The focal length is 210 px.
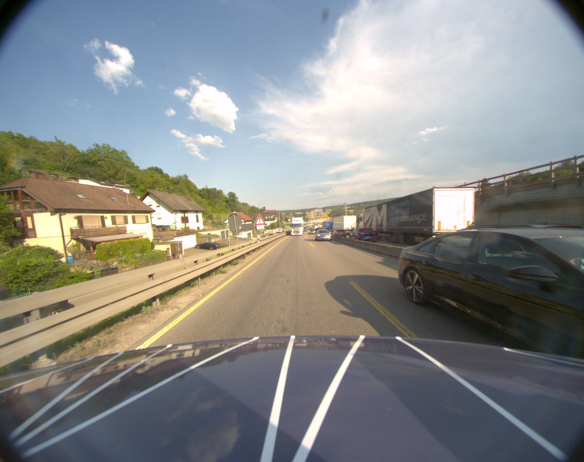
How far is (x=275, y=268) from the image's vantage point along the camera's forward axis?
9.01 m

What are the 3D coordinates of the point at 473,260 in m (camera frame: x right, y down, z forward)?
(3.56, 0.54, 4.06)

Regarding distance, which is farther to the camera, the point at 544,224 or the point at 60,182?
the point at 60,182

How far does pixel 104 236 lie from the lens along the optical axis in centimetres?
2448

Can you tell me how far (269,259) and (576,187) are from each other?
17756mm

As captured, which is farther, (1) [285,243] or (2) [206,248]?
(2) [206,248]

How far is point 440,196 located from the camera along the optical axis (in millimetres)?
12832

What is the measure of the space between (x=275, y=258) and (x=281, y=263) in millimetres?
2149

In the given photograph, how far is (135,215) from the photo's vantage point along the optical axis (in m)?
30.3

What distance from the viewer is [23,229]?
69.0ft

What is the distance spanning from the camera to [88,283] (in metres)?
17.8

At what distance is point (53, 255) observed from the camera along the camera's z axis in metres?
18.1

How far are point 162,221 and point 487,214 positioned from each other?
186ft

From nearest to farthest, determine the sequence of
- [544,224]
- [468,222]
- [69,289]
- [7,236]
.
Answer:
[468,222] < [544,224] < [69,289] < [7,236]

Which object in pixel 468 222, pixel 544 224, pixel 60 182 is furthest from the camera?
pixel 60 182

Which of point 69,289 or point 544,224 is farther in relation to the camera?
point 69,289

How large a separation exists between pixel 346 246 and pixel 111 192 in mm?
34605

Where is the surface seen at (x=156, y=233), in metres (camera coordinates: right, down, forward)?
(-25.10, 0.10, 37.61)

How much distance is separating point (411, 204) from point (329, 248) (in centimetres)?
709

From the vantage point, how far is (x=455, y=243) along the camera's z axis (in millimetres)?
3674

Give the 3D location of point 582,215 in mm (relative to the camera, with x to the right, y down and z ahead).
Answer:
(17255, -1040, 12213)

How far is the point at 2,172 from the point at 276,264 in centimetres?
6432

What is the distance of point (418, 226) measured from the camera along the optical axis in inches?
583
